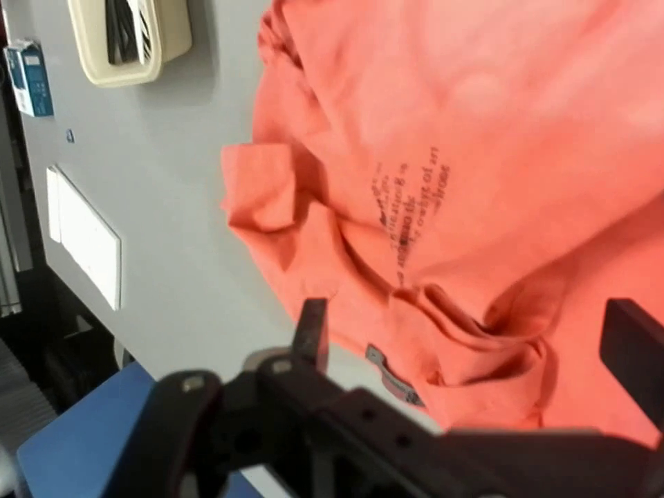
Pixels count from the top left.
As for the point at (158, 236) and the point at (237, 178), the farther away is the point at (158, 236).
From the point at (237, 178) to the beige tray at (175, 31) it is 151 mm.
The beige tray at (175, 31) sits 437 mm from the camera.
